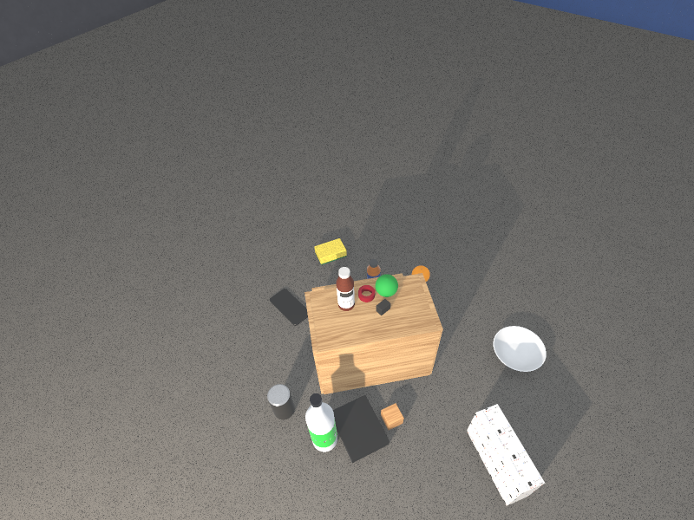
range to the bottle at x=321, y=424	113 cm
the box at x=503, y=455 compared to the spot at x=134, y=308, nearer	The box at x=503, y=455
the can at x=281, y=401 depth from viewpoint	126 cm
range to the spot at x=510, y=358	144 cm
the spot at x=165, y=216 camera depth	195 cm
